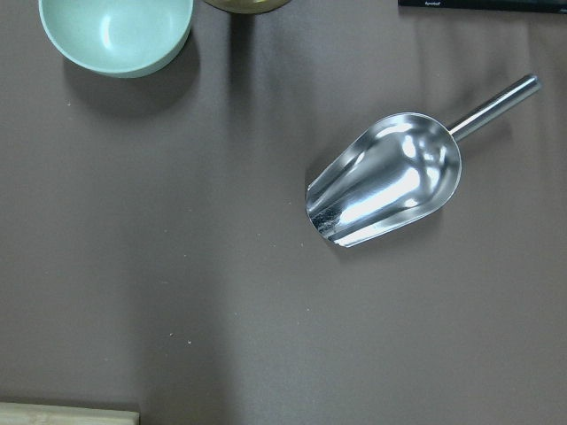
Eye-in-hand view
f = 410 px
Question: At what distance from the camera does pixel [221, 171] appear in centimetres? Digits only.
Answer: 40.2

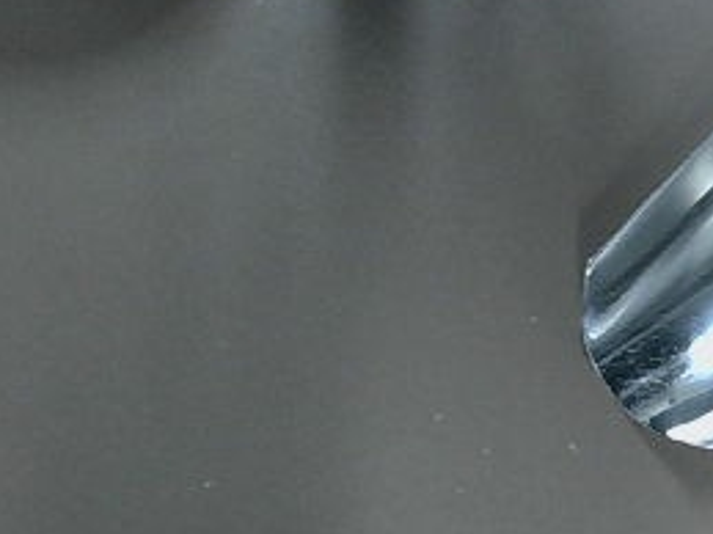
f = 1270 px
Question: At what distance from the camera does pixel [463, 282] appear in centimetres? Digits only.
Answer: 40.5

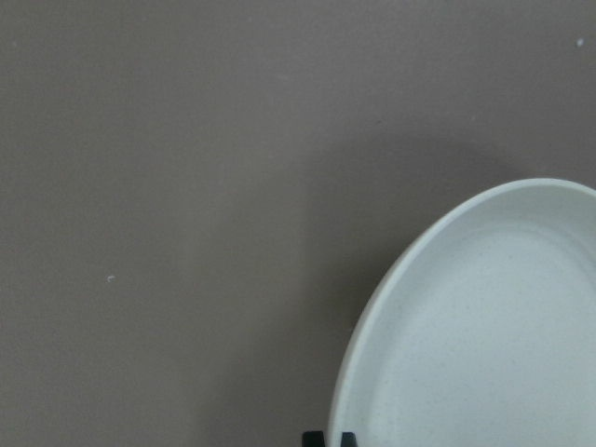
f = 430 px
Question: At what distance from the camera does pixel [155, 277] appear in centimetres? Digits only.
Answer: 17.1

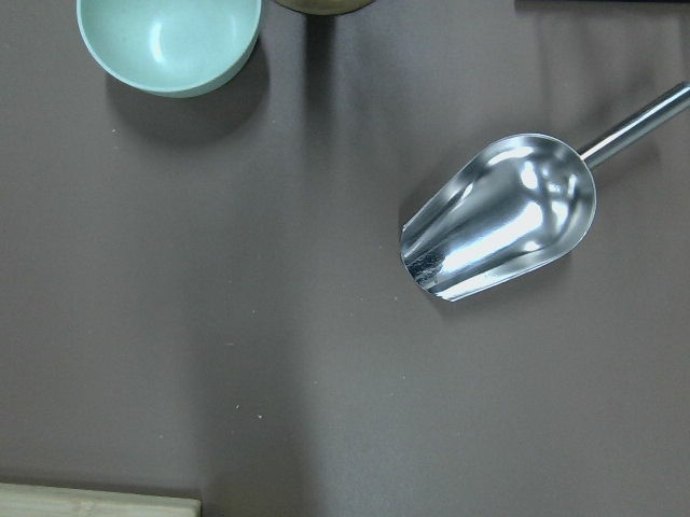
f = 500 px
Question: At what distance from the camera does pixel [258, 101] appear in centimetres? Digits only.
Answer: 40.8

